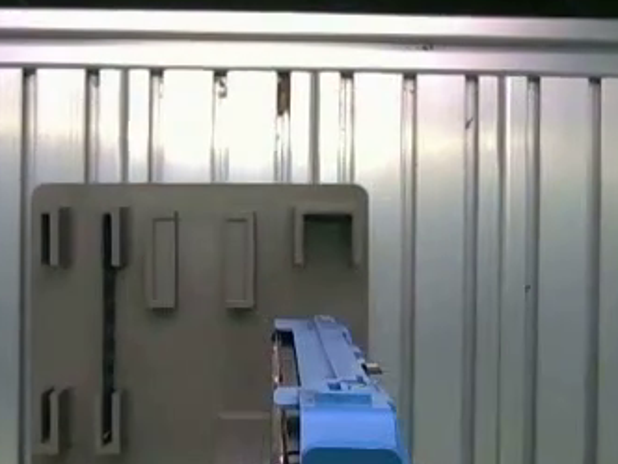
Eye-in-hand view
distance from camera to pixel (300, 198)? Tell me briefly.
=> Somewhere near 45.8 cm.
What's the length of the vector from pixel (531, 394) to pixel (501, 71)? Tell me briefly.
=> About 20.6 cm apart.
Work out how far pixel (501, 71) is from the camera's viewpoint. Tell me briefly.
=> I'd estimate 47.2 cm.
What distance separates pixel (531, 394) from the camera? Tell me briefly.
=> Looks like 47.7 cm.
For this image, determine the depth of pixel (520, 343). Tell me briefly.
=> 47.6 cm.
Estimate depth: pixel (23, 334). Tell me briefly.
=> 45.9 cm from the camera.
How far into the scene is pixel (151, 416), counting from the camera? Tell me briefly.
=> 45.4 cm.
